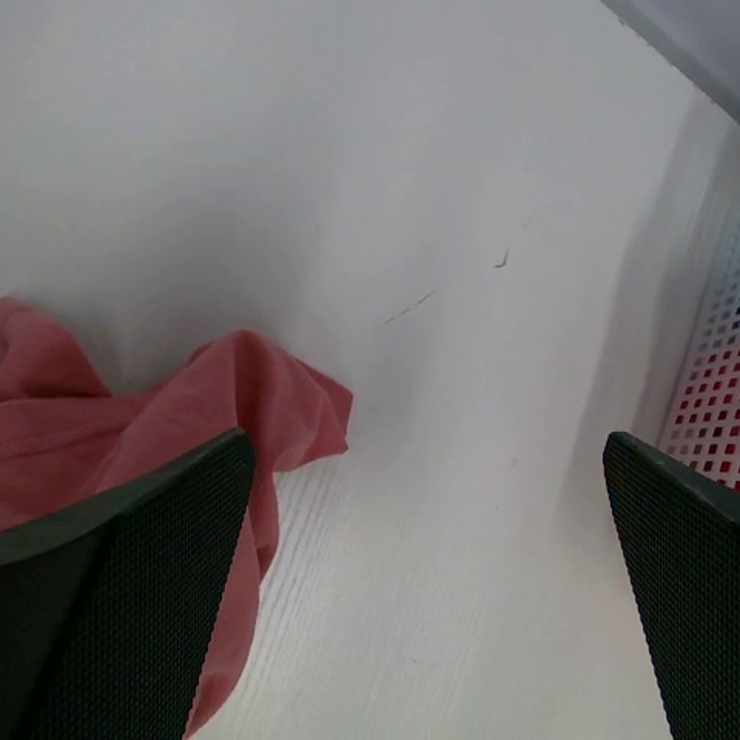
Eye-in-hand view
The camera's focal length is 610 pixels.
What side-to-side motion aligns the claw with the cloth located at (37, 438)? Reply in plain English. The left/right displacement of the cloth located at (37, 438) relative to the tool tip is 5.1 in left.
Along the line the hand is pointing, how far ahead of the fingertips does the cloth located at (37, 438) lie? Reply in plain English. Measured along the approach axis, the fingertips are short of the cloth located at (37, 438) by 1.1 in.
